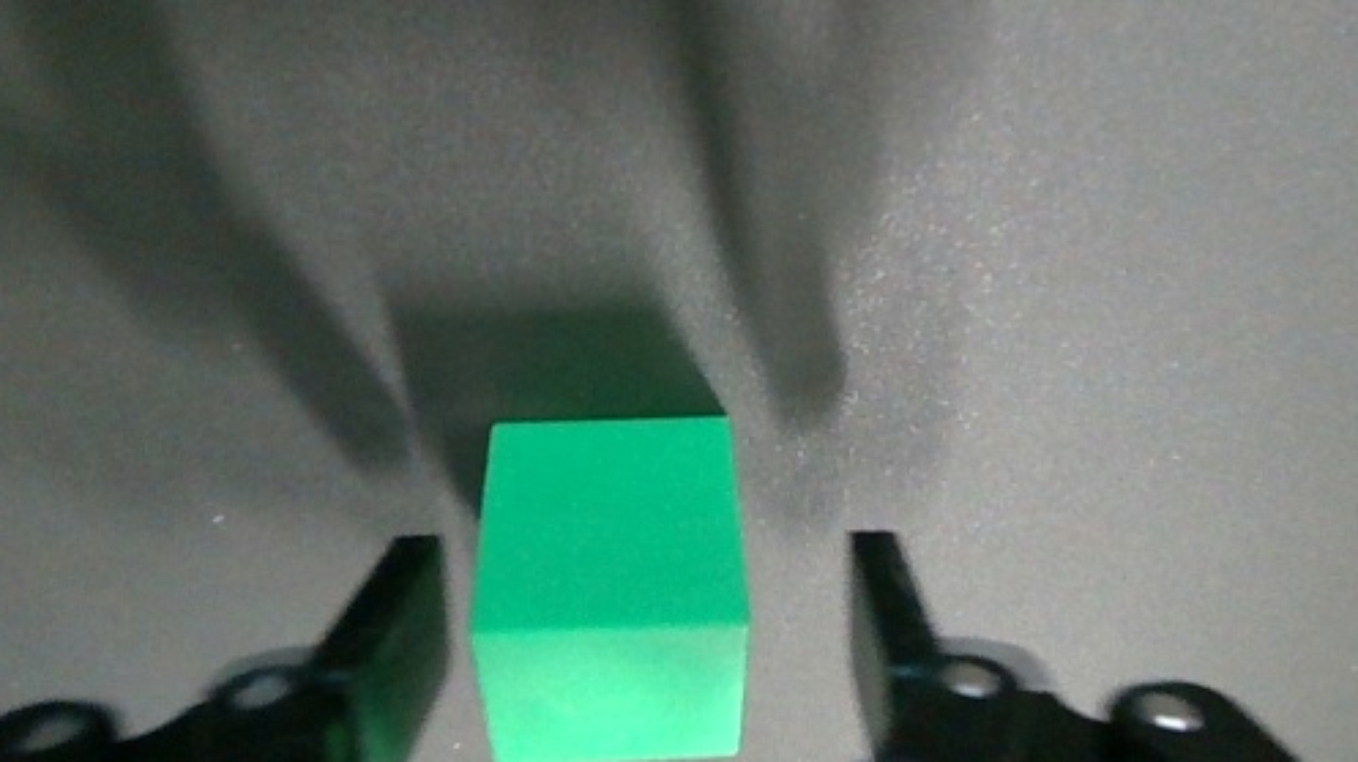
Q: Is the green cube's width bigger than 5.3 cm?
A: no
